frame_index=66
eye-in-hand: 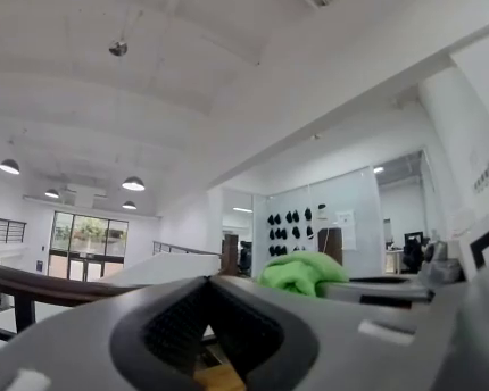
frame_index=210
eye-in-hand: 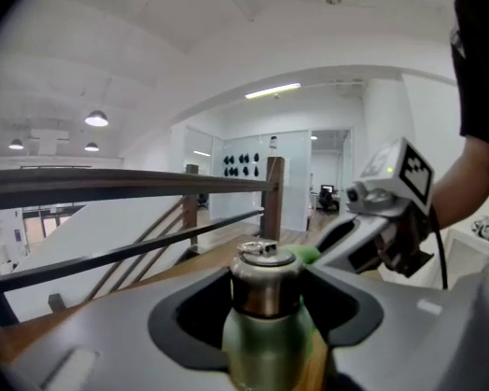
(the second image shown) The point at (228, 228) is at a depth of 3.25 m.
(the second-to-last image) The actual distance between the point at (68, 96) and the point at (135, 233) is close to 5.02 m.
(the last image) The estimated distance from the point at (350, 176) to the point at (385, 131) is 1.39 m.
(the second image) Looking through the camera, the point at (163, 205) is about 1.86 m away.
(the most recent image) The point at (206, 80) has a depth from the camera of 1.75 m.
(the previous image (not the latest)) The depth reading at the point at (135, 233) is 5.45 m.
